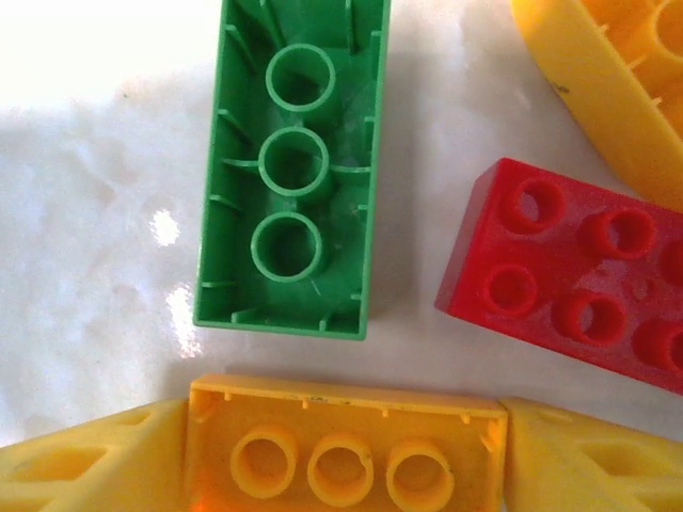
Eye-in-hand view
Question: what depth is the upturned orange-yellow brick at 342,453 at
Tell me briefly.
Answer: Close to 8.8 cm.

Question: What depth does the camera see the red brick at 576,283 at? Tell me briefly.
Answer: Estimated at 7.6 cm.

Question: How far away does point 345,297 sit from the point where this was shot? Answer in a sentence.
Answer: The depth is 9.5 cm.

